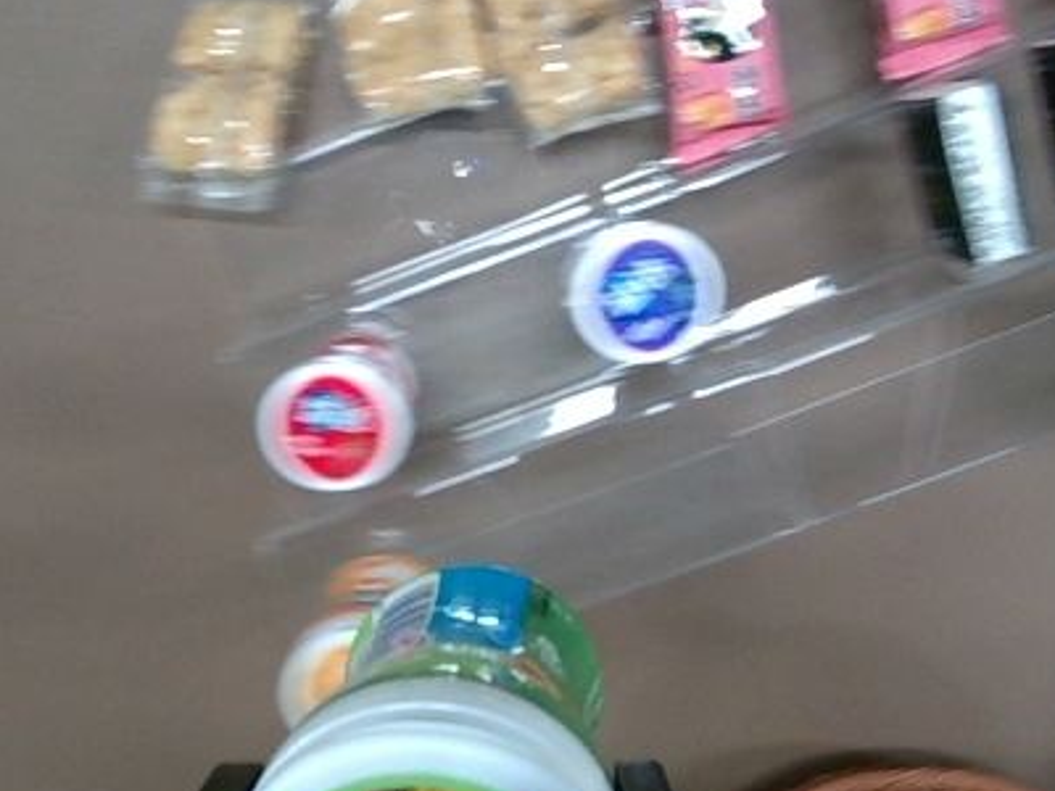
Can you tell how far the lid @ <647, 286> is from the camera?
40.0 cm

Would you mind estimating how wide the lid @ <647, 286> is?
6.1 cm

